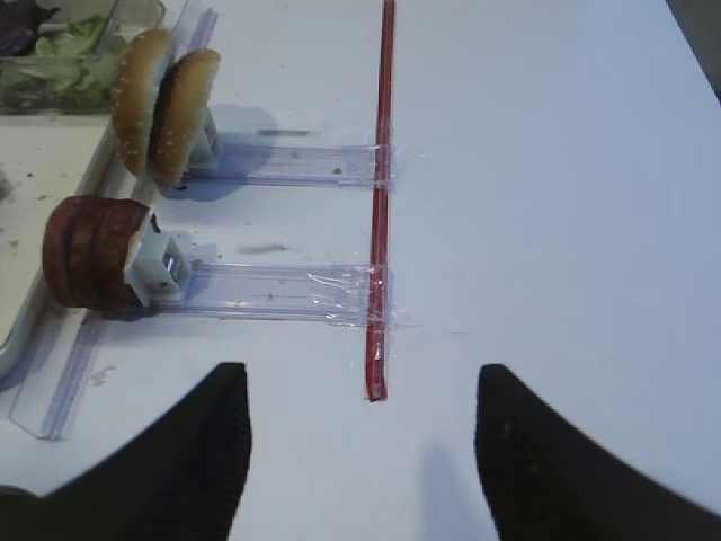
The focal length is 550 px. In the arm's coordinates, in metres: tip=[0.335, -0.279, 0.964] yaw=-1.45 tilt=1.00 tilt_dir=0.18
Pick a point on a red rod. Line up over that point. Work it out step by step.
Red rod: pixel (376, 344)
Where the gripper would land: (391, 536)
Offset right in the picture ≈ -0.006 m
Offset up in the picture ≈ 0.099 m
Picture right, in the arm's axes = (cos(yaw), sin(yaw)) = (cos(-1.45), sin(-1.45)) = (0.121, -0.993)
Picture up, in the arm's axes = (-sin(yaw), cos(yaw)) = (0.993, 0.121)
Move = offset right * picture right + offset up * picture up = -0.006 * (0.121, -0.993) + 0.099 * (0.993, 0.121) = (0.098, 0.018) m
Target = tip + move = (0.335, -0.279) + (0.098, 0.018) = (0.433, -0.261) m
Length of the move = sqrt(0.098^2 + 0.018^2) = 0.100 m
Lined up before the move (within 0.02 m)? 0.100 >= 0.02, so no
